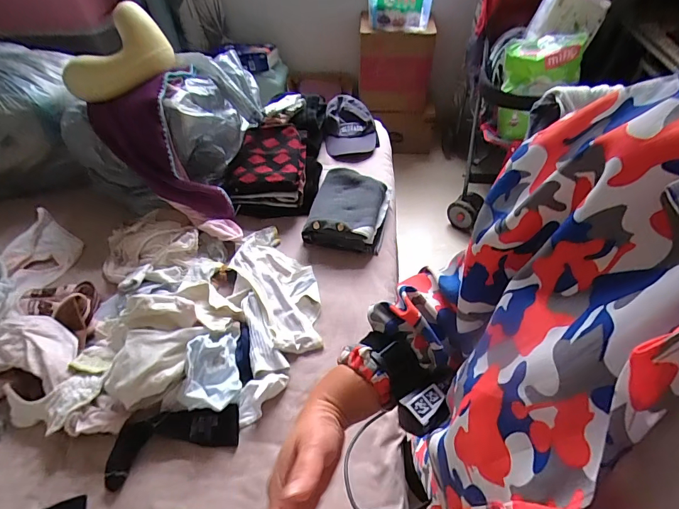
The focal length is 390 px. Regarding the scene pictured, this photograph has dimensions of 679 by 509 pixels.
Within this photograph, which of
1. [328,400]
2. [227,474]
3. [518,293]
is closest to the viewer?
[518,293]

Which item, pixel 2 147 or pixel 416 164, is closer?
pixel 2 147

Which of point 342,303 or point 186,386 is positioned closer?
point 186,386

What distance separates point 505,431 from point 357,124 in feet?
3.67

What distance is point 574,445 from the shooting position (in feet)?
0.61

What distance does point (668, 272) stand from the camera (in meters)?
0.17

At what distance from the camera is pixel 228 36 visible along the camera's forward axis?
182.4 cm

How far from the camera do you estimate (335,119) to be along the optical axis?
1223mm

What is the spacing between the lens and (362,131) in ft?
4.00

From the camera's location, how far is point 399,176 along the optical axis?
1.84 metres

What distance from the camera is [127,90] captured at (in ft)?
3.17

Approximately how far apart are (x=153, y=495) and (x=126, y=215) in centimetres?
75.2

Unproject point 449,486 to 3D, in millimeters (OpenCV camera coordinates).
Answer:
(77, 162, 269)

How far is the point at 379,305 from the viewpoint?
16.10 inches

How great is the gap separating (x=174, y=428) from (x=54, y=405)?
219 mm

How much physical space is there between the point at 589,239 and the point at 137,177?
1.06 m

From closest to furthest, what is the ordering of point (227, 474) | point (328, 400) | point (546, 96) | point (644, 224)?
point (644, 224), point (328, 400), point (227, 474), point (546, 96)

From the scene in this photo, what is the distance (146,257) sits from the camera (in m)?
0.99

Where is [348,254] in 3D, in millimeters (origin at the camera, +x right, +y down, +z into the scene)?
(24, 1, 1036)

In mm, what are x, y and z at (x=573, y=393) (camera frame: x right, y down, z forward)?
(116, 69, 190)

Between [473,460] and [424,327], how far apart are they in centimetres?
15.6

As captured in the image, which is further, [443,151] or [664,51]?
[443,151]

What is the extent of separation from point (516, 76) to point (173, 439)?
58.77 inches
